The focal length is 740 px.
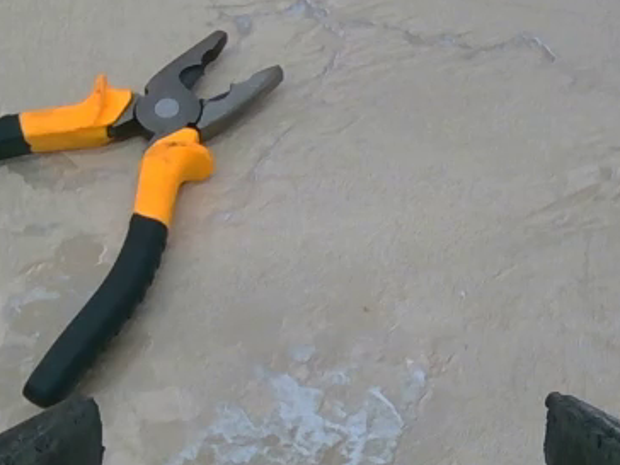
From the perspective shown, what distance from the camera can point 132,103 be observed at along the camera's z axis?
244 mm

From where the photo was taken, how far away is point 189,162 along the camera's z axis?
23.1cm

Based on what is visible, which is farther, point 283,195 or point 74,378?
point 283,195

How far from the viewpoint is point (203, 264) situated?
0.742 feet

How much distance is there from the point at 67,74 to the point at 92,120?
3.9 cm

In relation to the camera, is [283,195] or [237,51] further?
[237,51]

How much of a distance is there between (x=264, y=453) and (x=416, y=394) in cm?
4.5

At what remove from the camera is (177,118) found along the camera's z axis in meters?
0.24

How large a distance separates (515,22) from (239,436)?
0.19 m

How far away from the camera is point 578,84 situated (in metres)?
0.27

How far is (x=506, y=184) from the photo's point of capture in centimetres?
24.7

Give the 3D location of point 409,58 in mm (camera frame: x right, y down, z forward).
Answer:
(37, -64, 277)

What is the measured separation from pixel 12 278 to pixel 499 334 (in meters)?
0.15

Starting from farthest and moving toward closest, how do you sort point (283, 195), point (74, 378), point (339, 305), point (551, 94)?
point (551, 94) > point (283, 195) > point (339, 305) > point (74, 378)

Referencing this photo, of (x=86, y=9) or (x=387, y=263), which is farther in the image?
(x=86, y=9)

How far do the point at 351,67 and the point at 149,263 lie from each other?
0.11m

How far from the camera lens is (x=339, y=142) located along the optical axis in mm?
254

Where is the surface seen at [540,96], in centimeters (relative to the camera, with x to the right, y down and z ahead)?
(8.4, -4.9, 26.8)

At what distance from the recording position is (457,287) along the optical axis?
0.22m

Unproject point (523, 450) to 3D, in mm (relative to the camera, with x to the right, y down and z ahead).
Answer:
(59, 60, 197)

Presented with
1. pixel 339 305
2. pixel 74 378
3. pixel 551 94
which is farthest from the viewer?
pixel 551 94

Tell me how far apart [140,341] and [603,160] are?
0.17 m

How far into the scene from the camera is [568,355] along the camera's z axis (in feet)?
0.70
